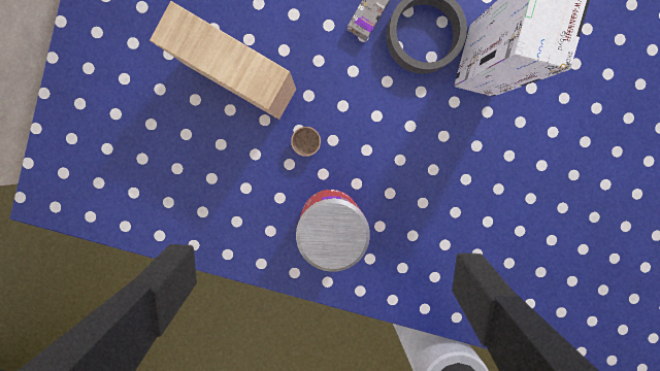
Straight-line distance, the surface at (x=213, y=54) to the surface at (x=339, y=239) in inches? 8.6 in.
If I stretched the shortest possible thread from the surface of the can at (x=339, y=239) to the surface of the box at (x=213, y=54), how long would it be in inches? 4.1 in.
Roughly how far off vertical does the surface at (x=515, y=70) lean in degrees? 0°.
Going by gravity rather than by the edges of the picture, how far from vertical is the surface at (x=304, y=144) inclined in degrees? 89°.
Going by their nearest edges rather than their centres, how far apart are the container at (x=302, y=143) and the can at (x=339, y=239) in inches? 1.8 in.
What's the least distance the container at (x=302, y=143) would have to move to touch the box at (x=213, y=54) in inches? 1.0 in.
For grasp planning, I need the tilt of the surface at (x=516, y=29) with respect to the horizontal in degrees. 89°.
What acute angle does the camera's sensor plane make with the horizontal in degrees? 5°.
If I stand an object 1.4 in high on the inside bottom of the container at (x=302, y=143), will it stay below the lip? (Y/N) N.
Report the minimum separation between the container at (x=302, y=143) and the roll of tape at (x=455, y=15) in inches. 5.2 in.
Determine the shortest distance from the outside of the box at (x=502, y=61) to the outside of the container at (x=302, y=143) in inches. 7.1 in.
